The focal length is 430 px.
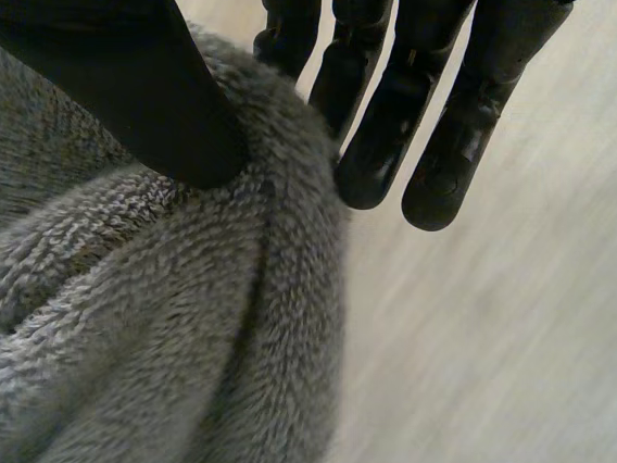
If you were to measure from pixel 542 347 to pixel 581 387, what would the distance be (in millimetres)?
49

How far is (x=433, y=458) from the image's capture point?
471mm

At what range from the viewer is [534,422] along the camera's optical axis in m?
0.44

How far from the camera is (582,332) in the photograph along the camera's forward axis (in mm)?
446

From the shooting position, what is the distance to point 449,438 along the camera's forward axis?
0.47 m

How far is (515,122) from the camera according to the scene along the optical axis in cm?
51.8

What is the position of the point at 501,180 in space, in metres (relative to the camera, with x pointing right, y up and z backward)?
(0.229, 0.060, -0.509)

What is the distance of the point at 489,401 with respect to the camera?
46.3cm

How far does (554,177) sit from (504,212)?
0.07 metres

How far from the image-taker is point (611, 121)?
47.6cm

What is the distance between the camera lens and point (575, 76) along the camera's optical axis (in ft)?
1.64

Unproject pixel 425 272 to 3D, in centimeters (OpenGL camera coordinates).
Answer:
(14.1, -4.9, -52.0)

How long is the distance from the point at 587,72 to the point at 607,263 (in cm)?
22.4

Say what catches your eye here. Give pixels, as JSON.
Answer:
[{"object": "towel", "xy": [142, 333]}]

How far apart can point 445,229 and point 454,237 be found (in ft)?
0.05
